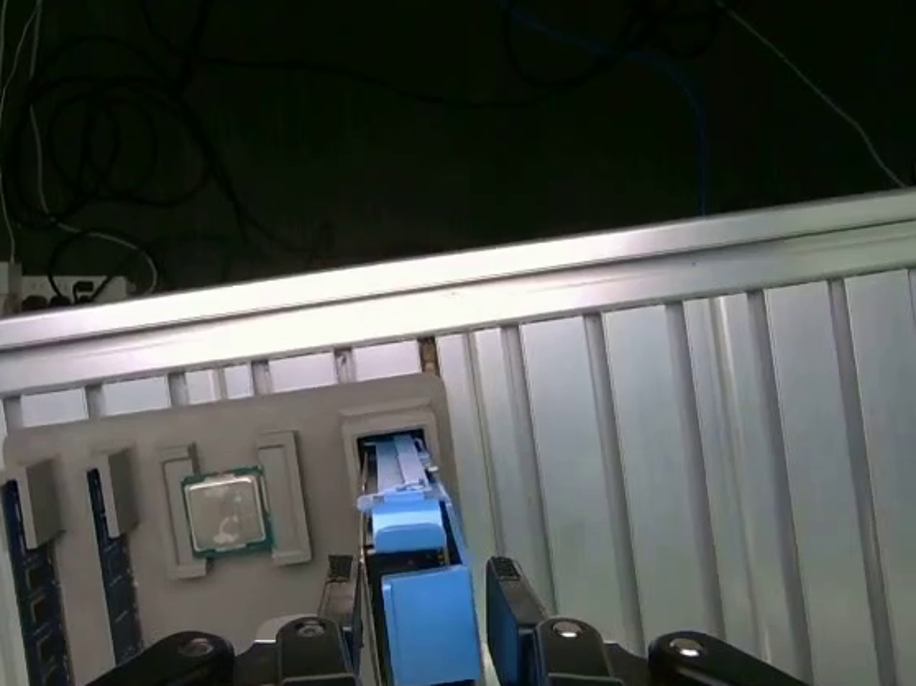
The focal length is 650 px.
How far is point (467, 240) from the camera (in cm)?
114.1
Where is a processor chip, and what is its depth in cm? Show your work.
Position in the image: (224, 501)
Edge pixels: (187, 518), (264, 506)
Apparent size = sqrt((264 - 187)^2 + (518 - 506)^2) = 78 px
Physical size ≈ 3.4 cm
Distance from the camera = focal length * physical size / apparent size = 650 * 3.4 / 78 = 28.3 cm
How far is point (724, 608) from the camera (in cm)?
31.1
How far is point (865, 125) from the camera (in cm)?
115.3
